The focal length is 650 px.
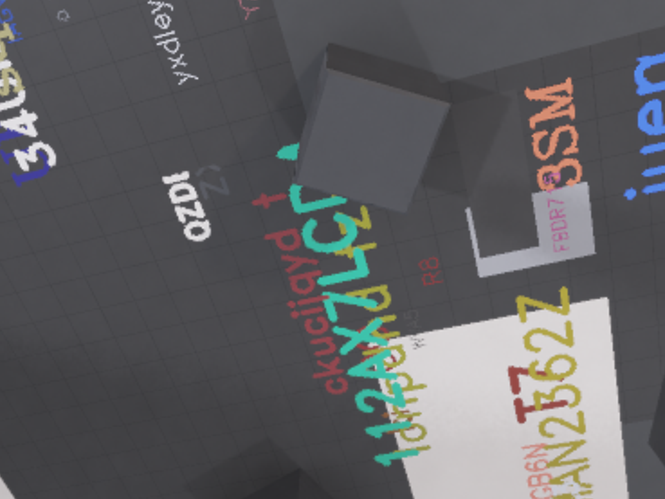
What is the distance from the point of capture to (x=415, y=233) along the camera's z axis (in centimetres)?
26.2

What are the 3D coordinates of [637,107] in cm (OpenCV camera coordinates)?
(11.0, -5.2, 23.6)

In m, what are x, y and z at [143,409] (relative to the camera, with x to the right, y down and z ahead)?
(-0.091, 0.076, 0.312)

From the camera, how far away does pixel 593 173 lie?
249mm

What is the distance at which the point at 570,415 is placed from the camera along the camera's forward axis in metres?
0.308

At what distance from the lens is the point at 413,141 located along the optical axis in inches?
7.93

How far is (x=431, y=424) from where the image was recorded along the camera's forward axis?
31.2cm

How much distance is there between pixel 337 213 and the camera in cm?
25.9

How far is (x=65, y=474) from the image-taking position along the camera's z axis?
0.334m

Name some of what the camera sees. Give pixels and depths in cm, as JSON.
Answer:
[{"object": "block", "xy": [370, 128], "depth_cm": 19.9}]

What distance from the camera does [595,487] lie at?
13.00 inches
